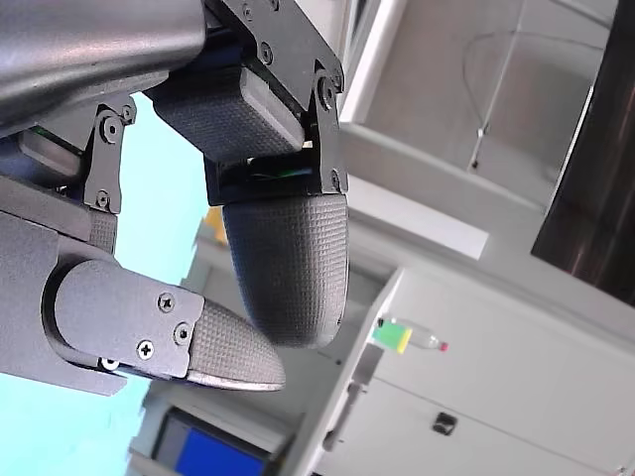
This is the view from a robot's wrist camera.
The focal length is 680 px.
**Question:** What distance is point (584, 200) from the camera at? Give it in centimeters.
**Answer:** 218 centimeters

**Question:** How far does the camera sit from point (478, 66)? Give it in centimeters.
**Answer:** 252 centimeters

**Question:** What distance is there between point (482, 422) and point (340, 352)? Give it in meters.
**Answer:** 1.01 meters

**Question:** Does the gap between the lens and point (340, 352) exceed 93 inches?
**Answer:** no

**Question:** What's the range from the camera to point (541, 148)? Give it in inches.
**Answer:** 98 inches

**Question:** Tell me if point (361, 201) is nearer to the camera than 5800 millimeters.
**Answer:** yes

